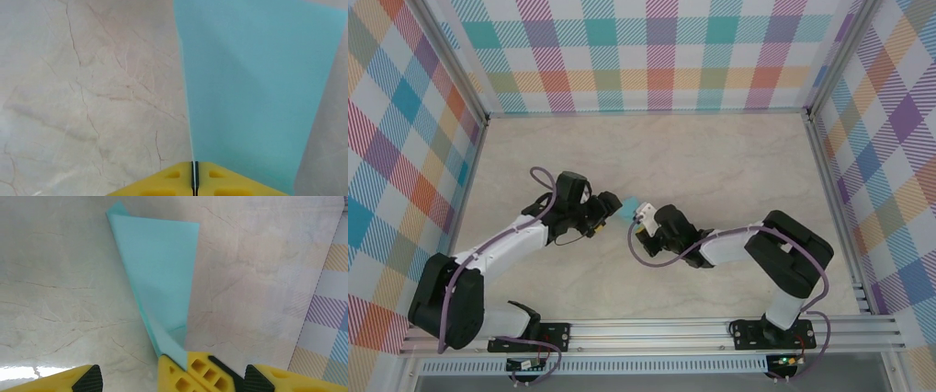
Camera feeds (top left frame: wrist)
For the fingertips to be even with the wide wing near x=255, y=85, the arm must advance 6 cm.
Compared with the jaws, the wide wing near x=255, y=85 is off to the right.
